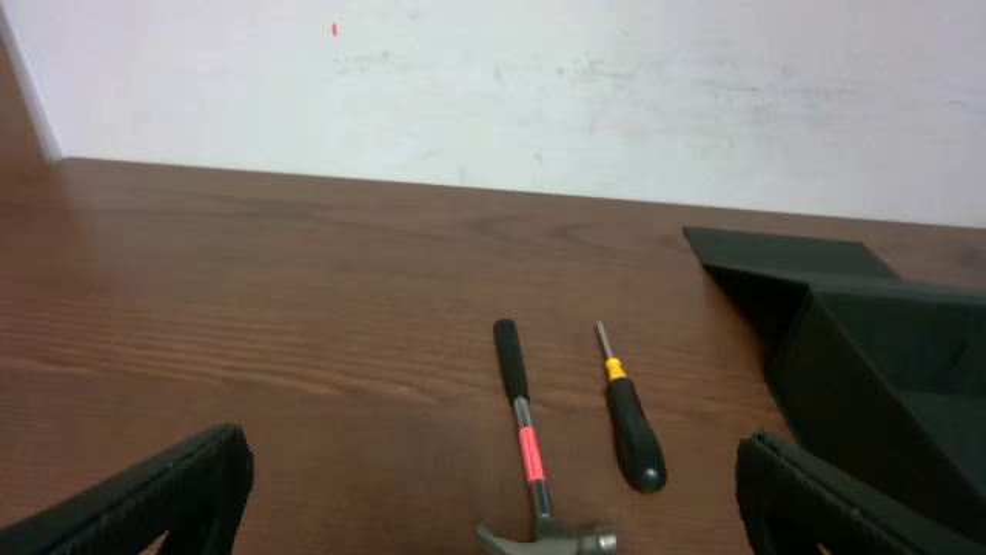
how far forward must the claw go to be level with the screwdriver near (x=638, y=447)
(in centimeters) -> 13.9 centimeters
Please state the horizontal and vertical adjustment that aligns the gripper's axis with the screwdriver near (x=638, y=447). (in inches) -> 3.2 inches to the right / 5.4 inches down
